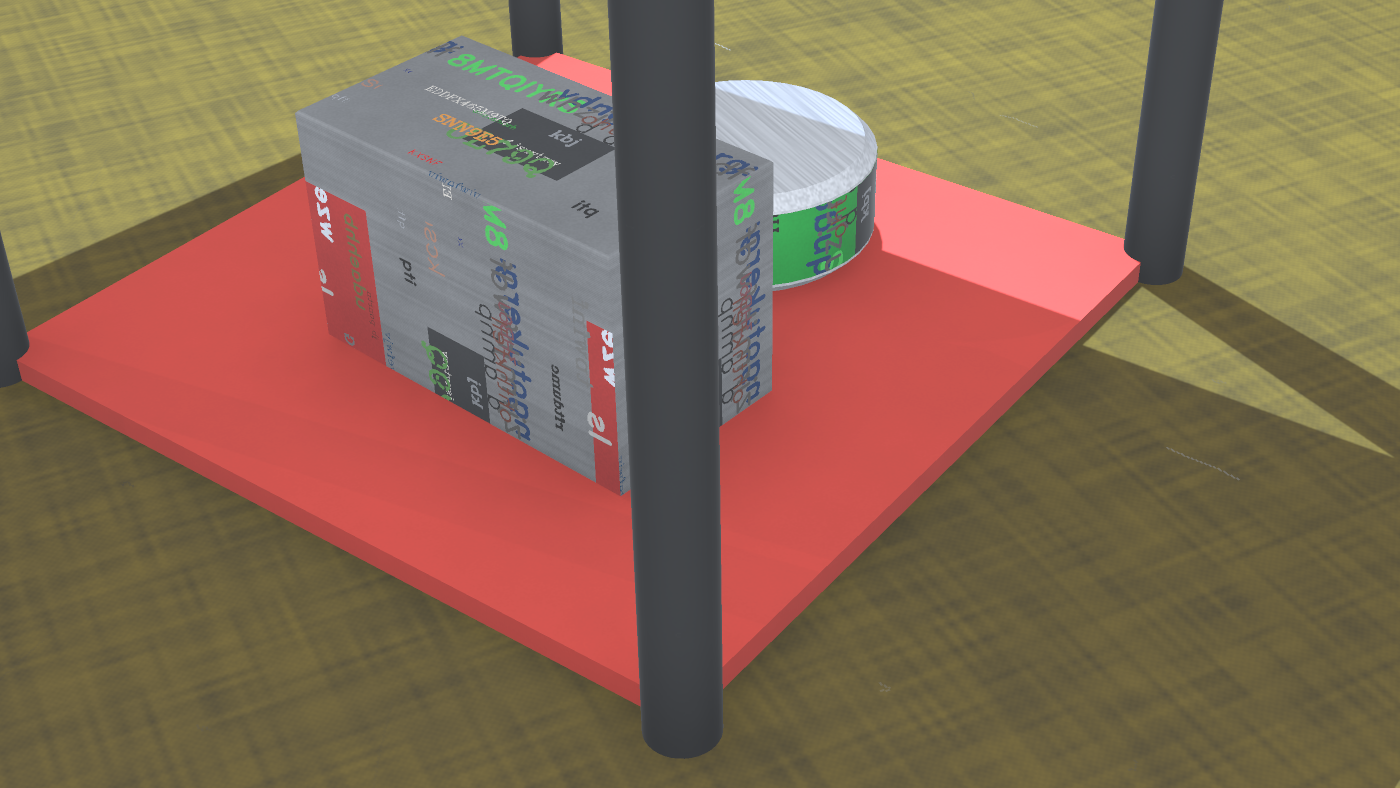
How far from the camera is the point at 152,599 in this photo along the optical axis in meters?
0.511

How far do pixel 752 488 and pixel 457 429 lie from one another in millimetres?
88

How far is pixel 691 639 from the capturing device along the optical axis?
441 mm

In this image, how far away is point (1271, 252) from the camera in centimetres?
64.1

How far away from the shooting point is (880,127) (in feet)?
2.346

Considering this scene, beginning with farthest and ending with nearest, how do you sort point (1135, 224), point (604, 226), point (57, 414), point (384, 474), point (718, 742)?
point (1135, 224) > point (57, 414) > point (384, 474) > point (604, 226) > point (718, 742)

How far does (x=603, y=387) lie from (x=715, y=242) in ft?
0.429

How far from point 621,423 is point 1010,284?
0.159 meters

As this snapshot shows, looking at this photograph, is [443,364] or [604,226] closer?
[604,226]

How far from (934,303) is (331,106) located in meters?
0.192

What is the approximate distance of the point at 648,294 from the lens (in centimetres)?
38.7

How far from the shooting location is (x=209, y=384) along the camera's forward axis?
577 mm

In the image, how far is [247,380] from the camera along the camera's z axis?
0.578m

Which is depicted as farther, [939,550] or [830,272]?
[830,272]

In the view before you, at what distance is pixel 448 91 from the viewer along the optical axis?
0.560m

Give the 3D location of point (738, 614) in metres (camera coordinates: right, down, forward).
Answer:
(0.010, 0.055, 0.492)

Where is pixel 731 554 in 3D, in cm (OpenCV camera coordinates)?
(0.8, 4.2, 51.1)
